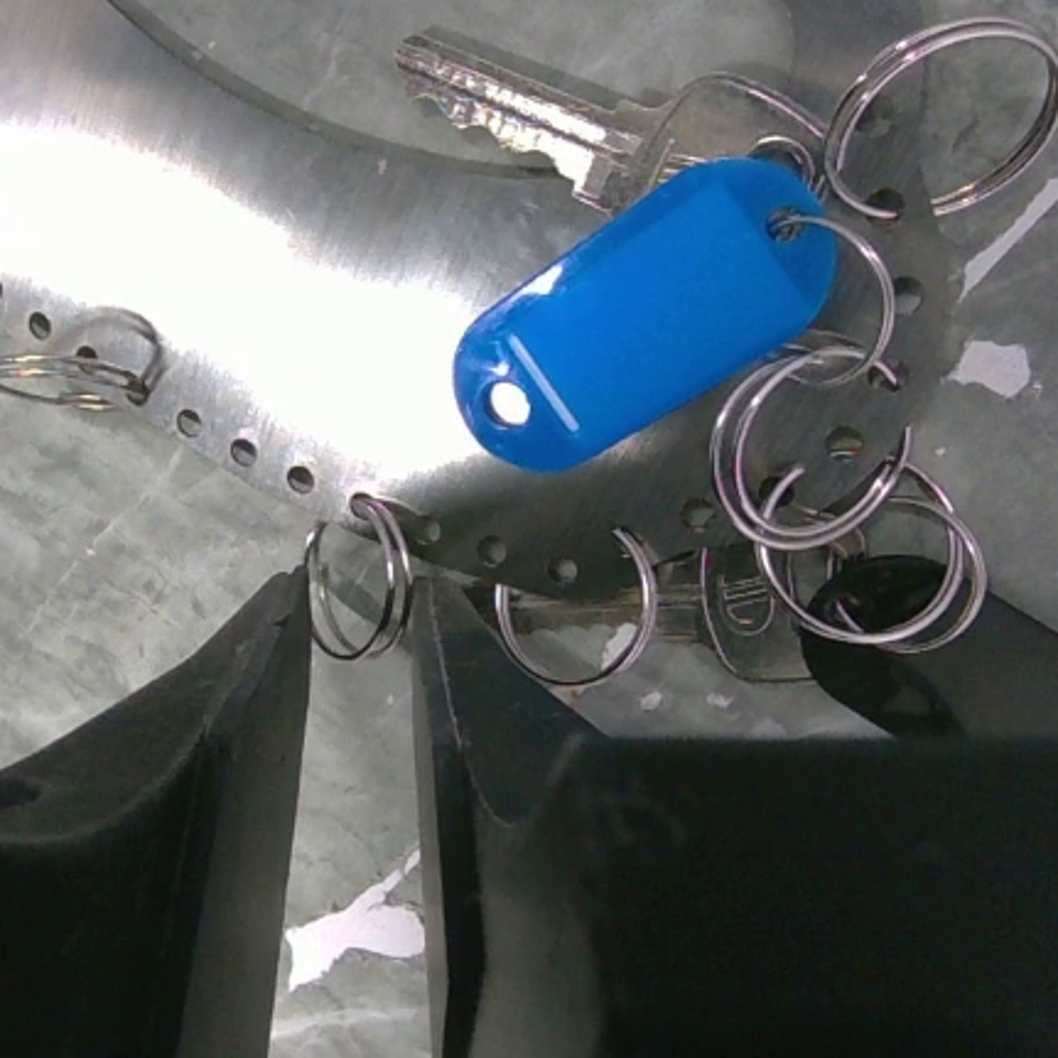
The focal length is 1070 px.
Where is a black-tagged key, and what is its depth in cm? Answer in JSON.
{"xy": [1010, 683], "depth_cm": 12.3}
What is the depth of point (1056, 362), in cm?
11.6
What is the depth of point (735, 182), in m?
0.12
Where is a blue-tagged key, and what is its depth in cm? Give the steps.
Location: (693, 285)
Endpoints: (474, 430), (817, 202)
Size in pixels = sqrt((817 - 474)^2 + (430 - 202)^2) = 412 px
Physical size: about 4.7 cm
Depth = focal length * physical size / size in pixels = 1070 * 4.7 / 412 = 12.2 cm
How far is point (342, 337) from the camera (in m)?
0.14
